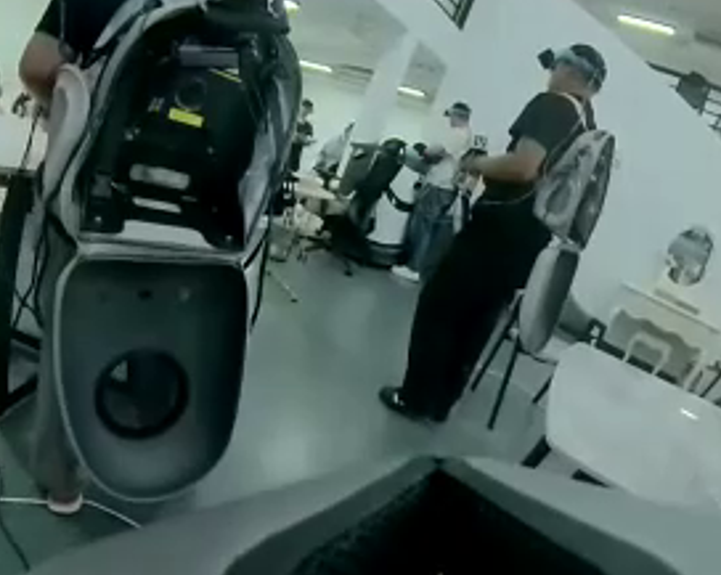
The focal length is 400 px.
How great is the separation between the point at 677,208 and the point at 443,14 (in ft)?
10.789

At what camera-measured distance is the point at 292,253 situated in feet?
10.621

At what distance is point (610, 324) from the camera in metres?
3.245

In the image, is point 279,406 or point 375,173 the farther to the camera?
point 375,173

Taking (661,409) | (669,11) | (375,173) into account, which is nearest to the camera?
(661,409)

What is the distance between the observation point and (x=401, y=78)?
12.856 ft

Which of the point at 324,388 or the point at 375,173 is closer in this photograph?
the point at 324,388

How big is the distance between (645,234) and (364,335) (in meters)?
2.851

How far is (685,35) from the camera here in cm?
534.1

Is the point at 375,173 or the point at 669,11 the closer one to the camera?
the point at 375,173

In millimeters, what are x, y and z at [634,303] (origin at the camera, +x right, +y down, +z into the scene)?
(2419, 170, 3050)

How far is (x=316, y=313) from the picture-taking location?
7.825 ft

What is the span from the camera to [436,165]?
3357 mm

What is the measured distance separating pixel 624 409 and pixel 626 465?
0.210 m

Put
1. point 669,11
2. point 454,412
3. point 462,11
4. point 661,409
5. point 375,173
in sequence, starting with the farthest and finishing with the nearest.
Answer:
point 669,11, point 462,11, point 375,173, point 454,412, point 661,409

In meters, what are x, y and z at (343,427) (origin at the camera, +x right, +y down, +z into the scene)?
(-0.076, 0.550, 1.550)

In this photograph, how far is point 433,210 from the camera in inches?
134.45

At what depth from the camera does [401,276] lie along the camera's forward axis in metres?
3.676

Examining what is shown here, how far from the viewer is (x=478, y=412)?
6.286ft

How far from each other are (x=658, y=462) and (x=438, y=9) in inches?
186.71

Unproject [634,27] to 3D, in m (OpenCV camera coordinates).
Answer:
(5.319, -5.261, 5.909)

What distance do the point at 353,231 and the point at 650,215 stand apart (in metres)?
2.764

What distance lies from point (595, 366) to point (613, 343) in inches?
125.38
